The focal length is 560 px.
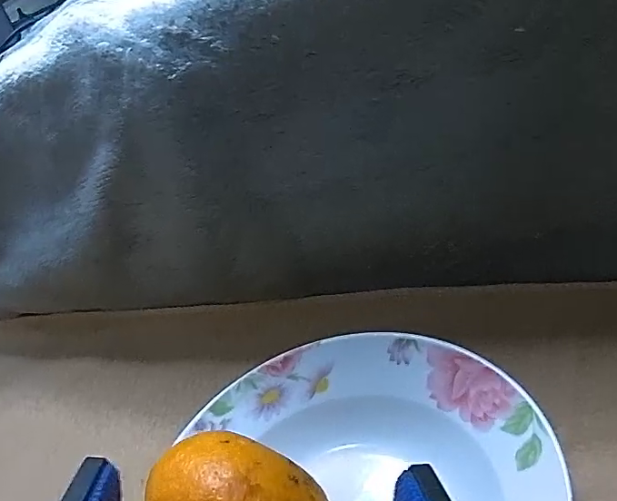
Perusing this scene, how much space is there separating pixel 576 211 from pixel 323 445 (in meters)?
0.155

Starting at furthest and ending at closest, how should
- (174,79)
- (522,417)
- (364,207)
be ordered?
(364,207)
(174,79)
(522,417)

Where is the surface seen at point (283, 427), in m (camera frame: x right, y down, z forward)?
(-0.011, 0.082, 0.252)

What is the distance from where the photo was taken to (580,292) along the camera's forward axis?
25.1 cm

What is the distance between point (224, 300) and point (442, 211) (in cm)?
13.6

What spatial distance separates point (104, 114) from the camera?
24.6 centimetres

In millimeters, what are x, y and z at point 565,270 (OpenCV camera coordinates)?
(124, 6, 251)

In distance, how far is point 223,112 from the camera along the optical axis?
0.231 m

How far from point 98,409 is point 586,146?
30.3 centimetres

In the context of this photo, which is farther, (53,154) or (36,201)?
(36,201)

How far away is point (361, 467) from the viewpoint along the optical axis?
0.765ft

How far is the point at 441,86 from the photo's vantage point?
0.207 metres

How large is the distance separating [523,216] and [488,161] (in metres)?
0.034

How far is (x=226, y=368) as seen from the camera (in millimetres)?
306

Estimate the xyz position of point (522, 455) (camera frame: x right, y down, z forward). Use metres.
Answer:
(0.084, 0.075, 0.194)

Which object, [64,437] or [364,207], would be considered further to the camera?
[64,437]

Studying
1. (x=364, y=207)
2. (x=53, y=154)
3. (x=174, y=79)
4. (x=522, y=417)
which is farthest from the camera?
(x=53, y=154)

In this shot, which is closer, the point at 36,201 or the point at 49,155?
the point at 49,155

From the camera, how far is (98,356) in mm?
354

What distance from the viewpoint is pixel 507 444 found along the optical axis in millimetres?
201

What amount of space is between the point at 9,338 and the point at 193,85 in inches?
11.61

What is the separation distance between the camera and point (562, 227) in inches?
9.29
